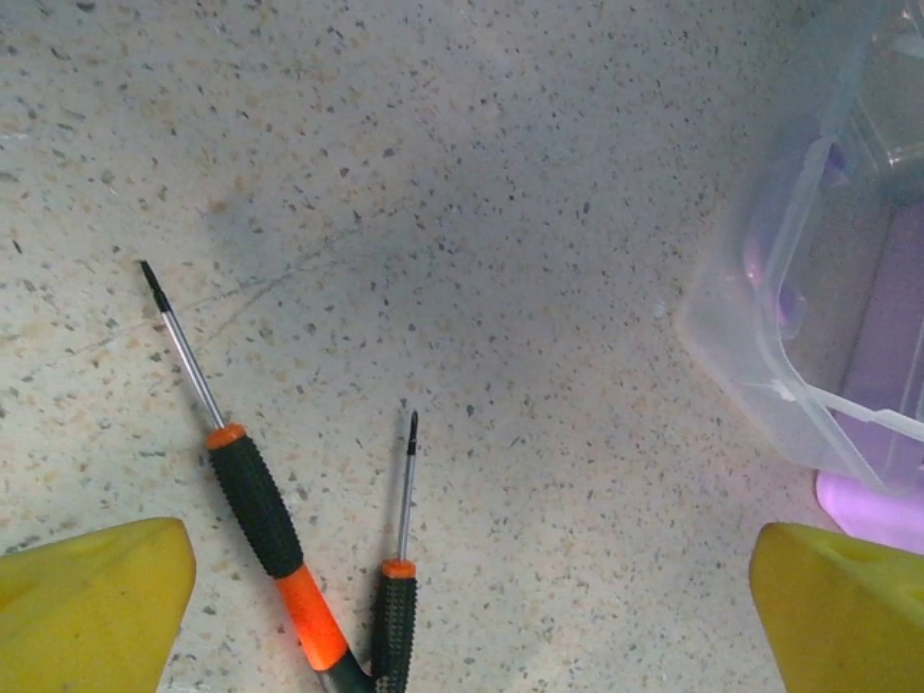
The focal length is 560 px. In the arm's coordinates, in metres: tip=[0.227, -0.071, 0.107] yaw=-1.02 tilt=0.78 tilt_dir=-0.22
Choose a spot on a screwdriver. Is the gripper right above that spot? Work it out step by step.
Screwdriver: at (241, 472)
Spot straight below the gripper: (291, 470)
Gap right in the picture ~ -0.017 m
Gap up in the picture ~ 0.002 m
Picture right, in the arm's axes = (cos(yaw), sin(yaw)) = (cos(-1.02), sin(-1.02)) = (0.523, -0.852)
Picture up, in the arm's axes = (-sin(yaw), cos(yaw)) = (0.852, 0.523)
Move = gap right * picture right + gap up * picture up = -0.017 * (0.523, -0.852) + 0.002 * (0.852, 0.523) = (-0.007, 0.016) m
Goal = tip + move = (0.227, -0.071) + (-0.007, 0.016) = (0.220, -0.055) m
Length of the move = sqrt((-0.007)**2 + 0.016**2) = 0.017 m
Lined up (within 0.02 m)? 0.017 < 0.02, so yes
